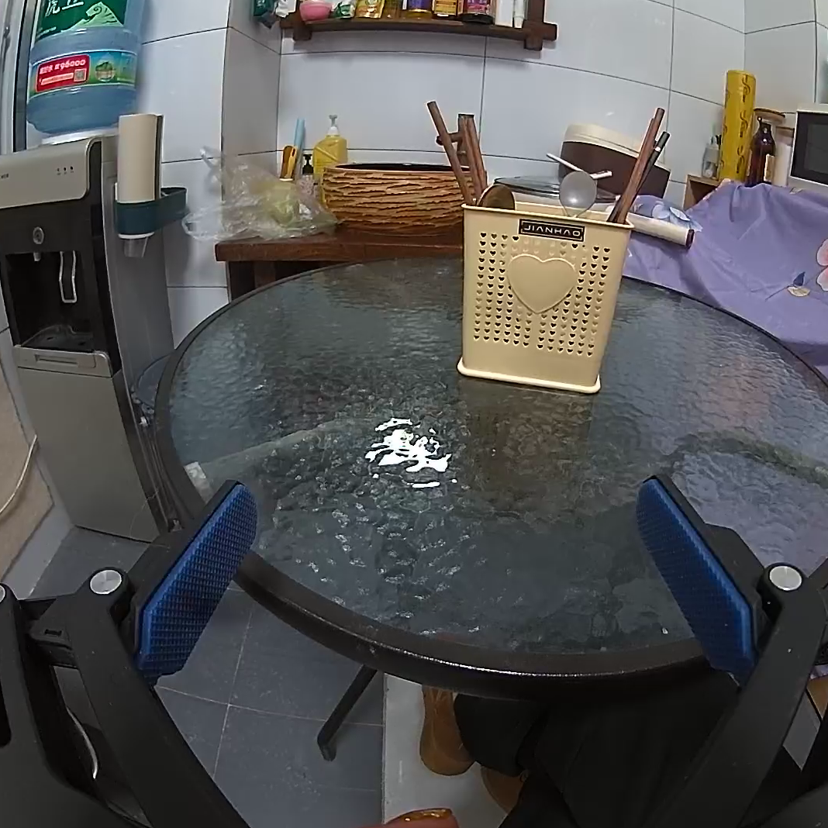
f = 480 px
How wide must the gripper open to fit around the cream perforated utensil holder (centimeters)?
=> 13.1
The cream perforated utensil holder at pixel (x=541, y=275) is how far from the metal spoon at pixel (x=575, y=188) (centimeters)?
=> 10.1
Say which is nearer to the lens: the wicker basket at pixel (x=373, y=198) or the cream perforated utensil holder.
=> cream perforated utensil holder
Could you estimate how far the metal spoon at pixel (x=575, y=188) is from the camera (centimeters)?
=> 41.5
